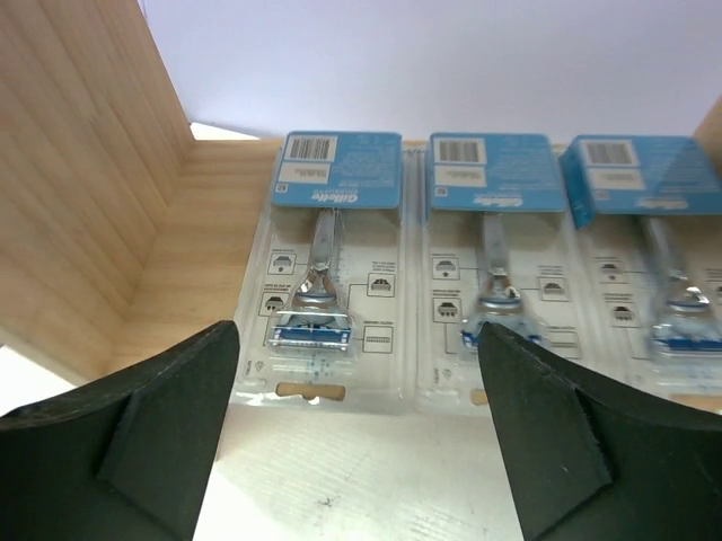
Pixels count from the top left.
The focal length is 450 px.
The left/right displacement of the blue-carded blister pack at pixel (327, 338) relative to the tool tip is 14 millimeters to the left.
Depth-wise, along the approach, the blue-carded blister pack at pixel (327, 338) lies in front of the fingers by 43 millimeters.
